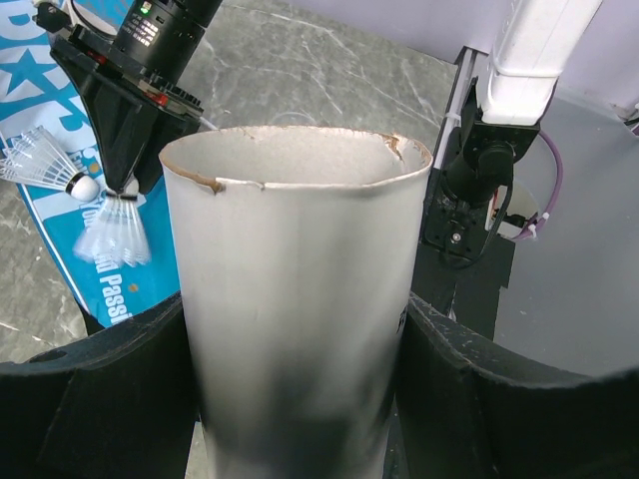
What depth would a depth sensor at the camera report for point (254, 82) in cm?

roughly 55.0cm

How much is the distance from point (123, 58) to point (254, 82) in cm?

roughly 27.0cm

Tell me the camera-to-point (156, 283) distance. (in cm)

roughly 38.4cm

